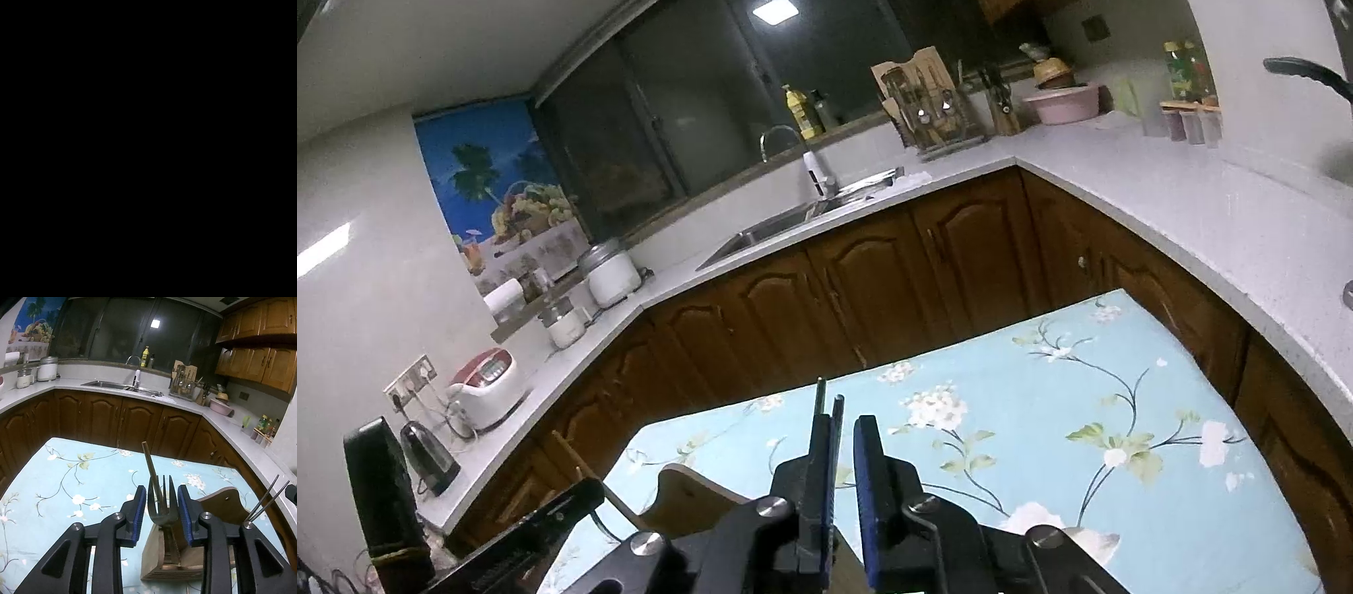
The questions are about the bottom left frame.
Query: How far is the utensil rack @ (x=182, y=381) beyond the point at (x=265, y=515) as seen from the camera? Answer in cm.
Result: 110.0
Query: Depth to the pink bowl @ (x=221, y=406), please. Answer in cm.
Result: 142.9
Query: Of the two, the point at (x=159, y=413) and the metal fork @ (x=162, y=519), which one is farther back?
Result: point at (x=159, y=413)
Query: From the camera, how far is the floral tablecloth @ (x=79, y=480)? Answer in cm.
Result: 31.5
